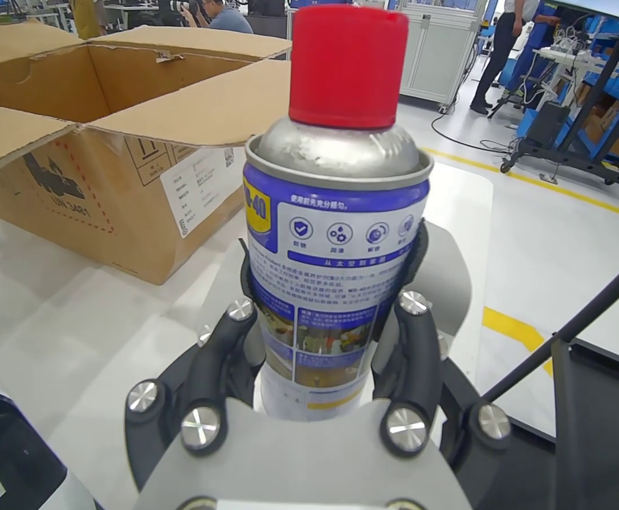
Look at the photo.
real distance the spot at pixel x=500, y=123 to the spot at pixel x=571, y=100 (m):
1.02
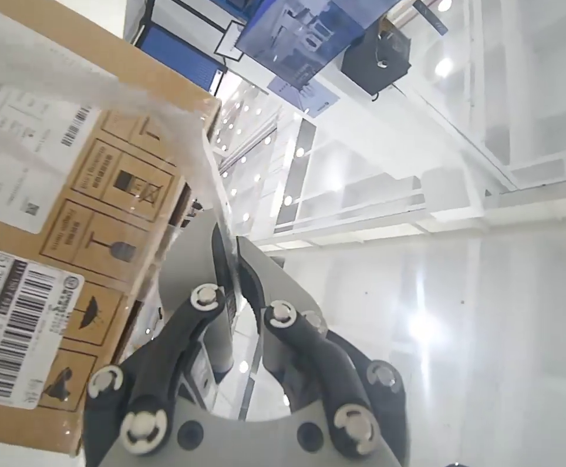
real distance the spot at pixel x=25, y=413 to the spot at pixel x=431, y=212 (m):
5.87
